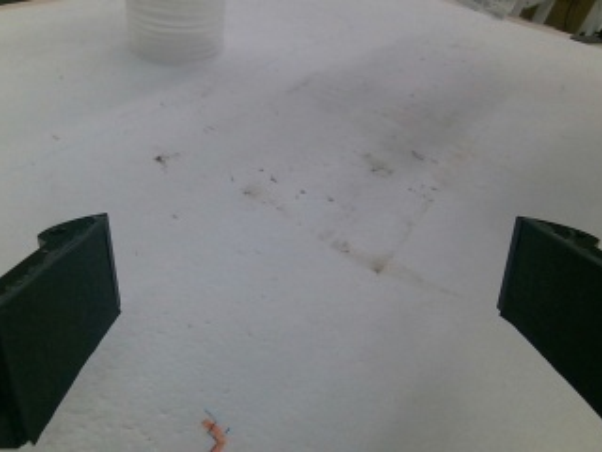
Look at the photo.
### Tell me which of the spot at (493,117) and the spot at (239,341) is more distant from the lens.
Comparing how far the spot at (493,117) and the spot at (239,341) are from the camera, the farther is the spot at (493,117).

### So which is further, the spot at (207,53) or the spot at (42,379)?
Of the spot at (207,53) and the spot at (42,379), the one sitting further away is the spot at (207,53).

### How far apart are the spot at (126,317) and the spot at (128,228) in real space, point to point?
In the real scene, the spot at (126,317) and the spot at (128,228) are separated by 4.4 centimetres, point to point.

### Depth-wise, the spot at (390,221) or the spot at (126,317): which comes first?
Between the spot at (390,221) and the spot at (126,317), the one more in the foreground is the spot at (126,317).

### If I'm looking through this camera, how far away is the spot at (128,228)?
The spot at (128,228) is at a depth of 16.8 centimetres.

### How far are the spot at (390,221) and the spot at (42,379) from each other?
The estimated distance from the spot at (42,379) to the spot at (390,221) is 16.3 centimetres.

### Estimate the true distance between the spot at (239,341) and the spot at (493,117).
The distance separating the spot at (239,341) and the spot at (493,117) is roughly 25.6 centimetres.

